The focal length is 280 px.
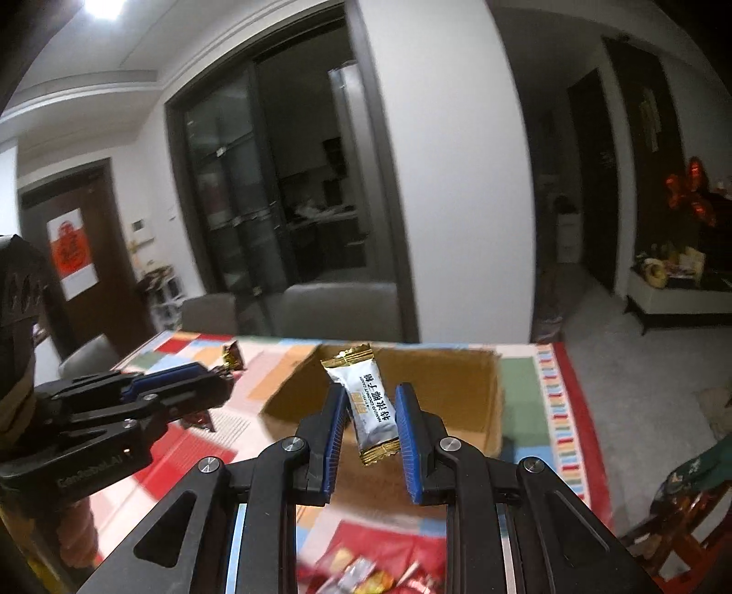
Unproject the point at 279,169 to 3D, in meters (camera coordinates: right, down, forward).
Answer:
(-1.264, -2.022, 3.415)

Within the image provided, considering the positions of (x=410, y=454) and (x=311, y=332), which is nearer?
(x=410, y=454)

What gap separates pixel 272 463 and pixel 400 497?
0.233 meters

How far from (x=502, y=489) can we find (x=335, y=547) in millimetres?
295

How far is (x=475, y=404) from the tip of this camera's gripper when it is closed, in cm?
25.3

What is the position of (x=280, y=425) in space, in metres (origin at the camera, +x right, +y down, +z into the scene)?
(-0.086, 0.106, 0.246)

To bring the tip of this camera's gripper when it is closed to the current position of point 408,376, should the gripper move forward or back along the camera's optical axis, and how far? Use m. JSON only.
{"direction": "forward", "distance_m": 0.217}

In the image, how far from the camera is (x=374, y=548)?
237mm

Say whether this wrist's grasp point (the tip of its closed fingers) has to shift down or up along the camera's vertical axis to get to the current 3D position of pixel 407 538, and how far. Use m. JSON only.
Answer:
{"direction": "down", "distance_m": 0.216}

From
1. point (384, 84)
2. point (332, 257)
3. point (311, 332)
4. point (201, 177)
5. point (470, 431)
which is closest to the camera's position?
point (470, 431)

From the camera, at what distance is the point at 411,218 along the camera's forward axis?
1.223 metres

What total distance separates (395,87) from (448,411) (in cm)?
126.9

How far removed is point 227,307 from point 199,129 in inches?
61.03

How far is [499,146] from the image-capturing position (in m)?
0.938

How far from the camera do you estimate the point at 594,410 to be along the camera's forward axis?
1.027m

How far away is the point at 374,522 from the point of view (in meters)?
0.270

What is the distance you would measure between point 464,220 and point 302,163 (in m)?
2.991

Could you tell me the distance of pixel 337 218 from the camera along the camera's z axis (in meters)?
3.320

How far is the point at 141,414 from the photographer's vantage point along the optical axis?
3.32 inches

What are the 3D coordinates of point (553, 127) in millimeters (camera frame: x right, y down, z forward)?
(2103, -2153, 2187)

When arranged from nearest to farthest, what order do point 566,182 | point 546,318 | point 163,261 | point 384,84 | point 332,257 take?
1. point 384,84
2. point 546,318
3. point 163,261
4. point 566,182
5. point 332,257

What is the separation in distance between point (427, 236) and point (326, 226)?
245.5cm

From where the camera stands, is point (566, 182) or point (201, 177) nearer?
point (201, 177)

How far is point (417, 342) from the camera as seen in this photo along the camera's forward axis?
60.34 inches

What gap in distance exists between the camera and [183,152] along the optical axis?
1459 millimetres

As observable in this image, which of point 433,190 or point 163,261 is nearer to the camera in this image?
point 433,190

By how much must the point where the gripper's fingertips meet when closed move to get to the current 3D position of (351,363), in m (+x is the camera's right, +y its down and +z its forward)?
(-0.010, -0.013, 0.006)
